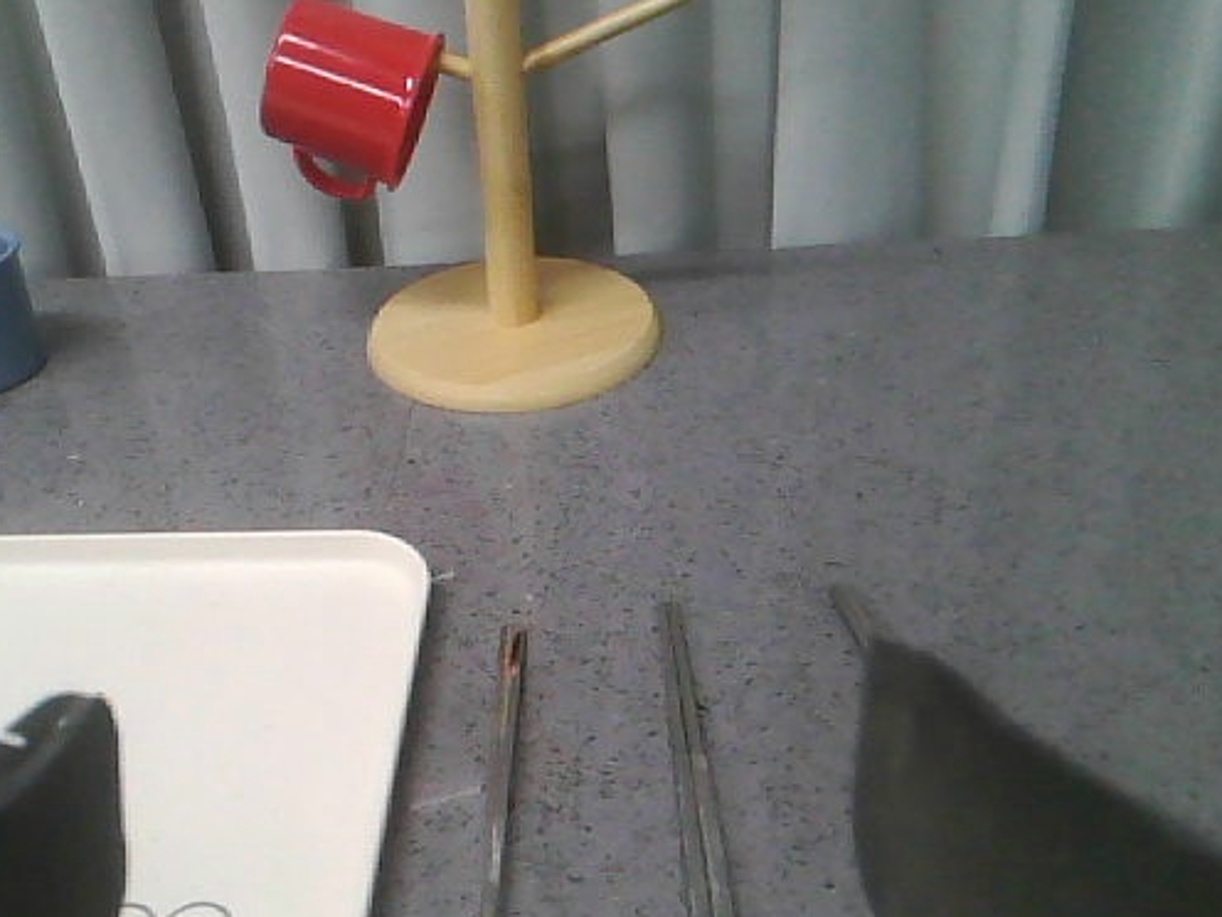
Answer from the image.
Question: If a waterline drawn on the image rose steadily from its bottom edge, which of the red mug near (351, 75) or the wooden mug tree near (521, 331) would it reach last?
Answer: the red mug

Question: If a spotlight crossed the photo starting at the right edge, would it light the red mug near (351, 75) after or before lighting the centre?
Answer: after

